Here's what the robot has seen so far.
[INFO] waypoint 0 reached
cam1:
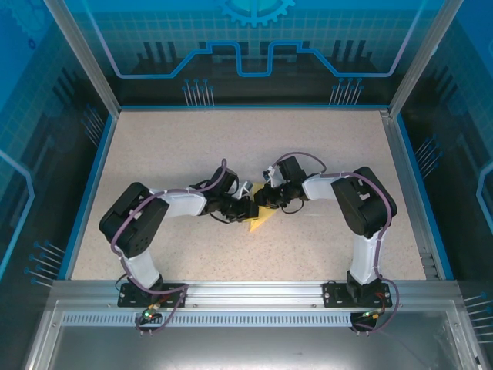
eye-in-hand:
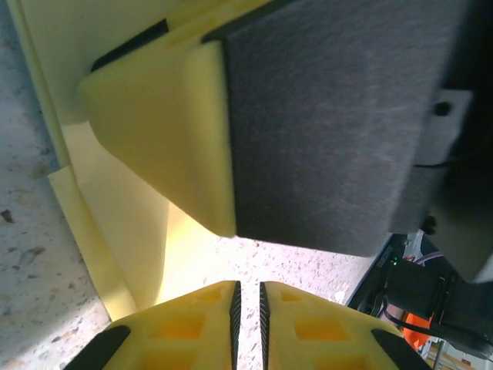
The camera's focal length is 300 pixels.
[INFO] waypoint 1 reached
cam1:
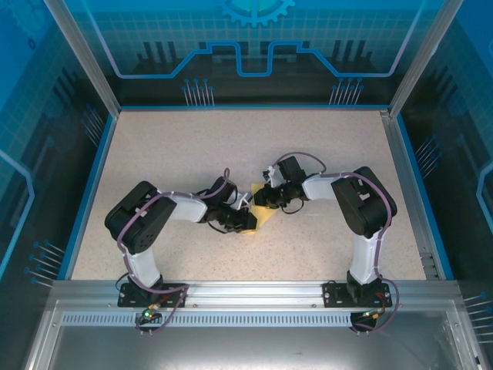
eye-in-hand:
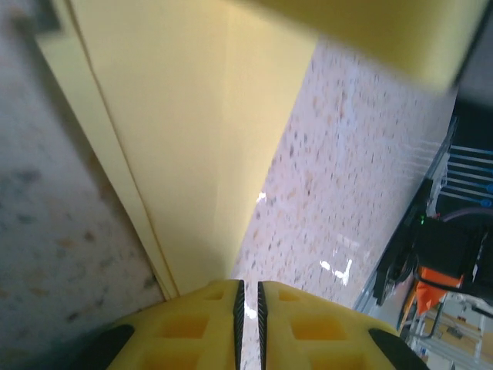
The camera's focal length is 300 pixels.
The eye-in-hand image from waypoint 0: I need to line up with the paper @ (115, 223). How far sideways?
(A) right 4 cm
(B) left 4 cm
B

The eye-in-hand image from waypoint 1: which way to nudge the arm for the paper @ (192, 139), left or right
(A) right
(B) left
B

